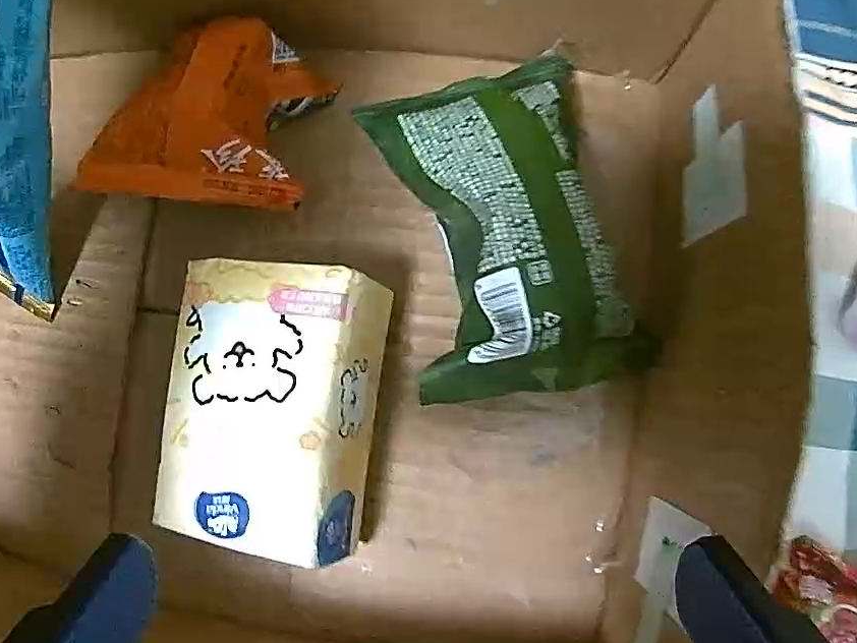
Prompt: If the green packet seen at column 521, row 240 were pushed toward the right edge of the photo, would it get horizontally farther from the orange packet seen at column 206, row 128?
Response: yes

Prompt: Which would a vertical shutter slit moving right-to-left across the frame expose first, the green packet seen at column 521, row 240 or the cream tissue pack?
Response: the green packet

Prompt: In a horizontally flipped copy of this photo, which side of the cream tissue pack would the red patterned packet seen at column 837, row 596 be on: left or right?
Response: left

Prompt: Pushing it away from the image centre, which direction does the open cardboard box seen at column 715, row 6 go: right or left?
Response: right

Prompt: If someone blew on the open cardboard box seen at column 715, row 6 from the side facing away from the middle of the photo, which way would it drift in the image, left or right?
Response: left

